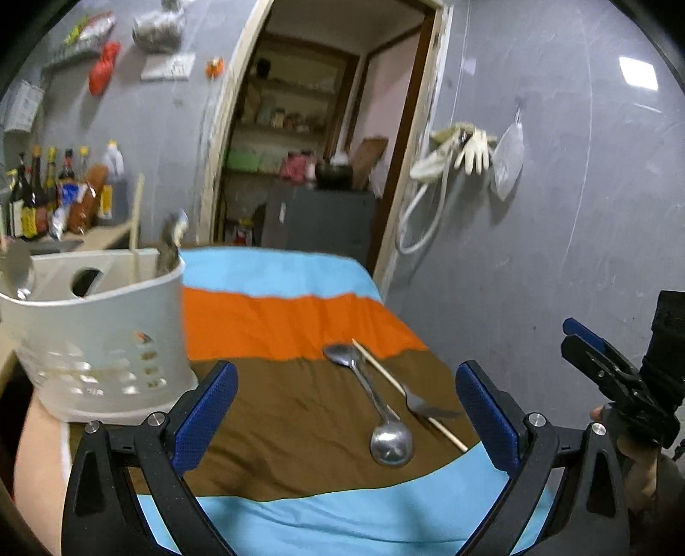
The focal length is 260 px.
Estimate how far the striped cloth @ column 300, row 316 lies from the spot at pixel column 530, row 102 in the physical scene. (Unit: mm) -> 941 mm
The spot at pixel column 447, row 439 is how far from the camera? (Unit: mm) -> 212 mm
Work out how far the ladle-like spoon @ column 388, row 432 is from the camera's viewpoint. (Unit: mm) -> 199 mm
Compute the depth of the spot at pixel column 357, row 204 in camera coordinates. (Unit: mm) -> 1314 mm
